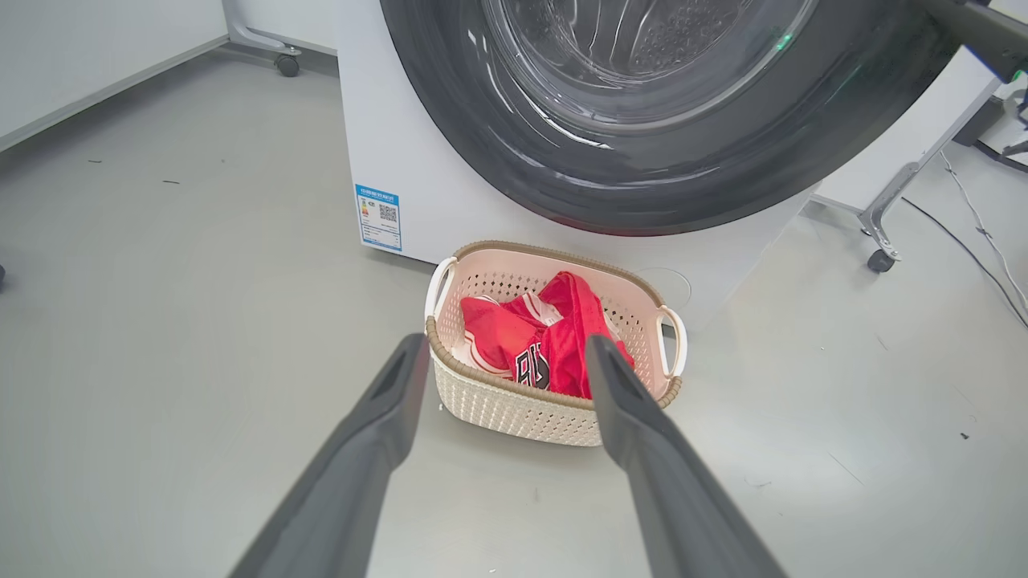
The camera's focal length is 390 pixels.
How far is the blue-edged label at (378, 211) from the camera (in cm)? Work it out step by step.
True size ≈ 9.2 cm
Edge pixels: (377, 190), (380, 246)
Apparent size = √((380 − 377)² + (246 − 190)²) = 56 px
Depth = focal length × true size / apparent size = 390 × 9.2 / 56 = 64.1 cm
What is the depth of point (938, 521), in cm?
55.4
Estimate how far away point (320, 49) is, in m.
0.978
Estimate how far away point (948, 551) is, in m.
0.525
